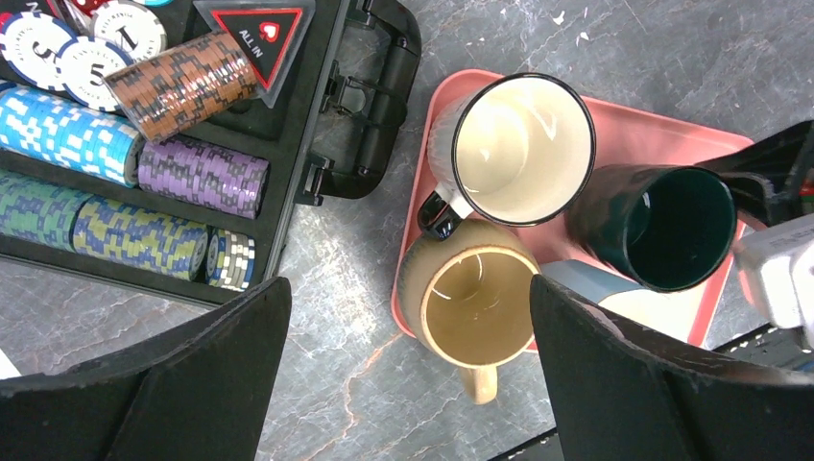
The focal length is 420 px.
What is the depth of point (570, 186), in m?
0.257
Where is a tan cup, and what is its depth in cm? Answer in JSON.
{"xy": [465, 274], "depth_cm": 34.6}
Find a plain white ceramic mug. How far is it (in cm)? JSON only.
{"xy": [513, 136], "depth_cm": 32.6}
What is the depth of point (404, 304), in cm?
28.1
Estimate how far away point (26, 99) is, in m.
0.228
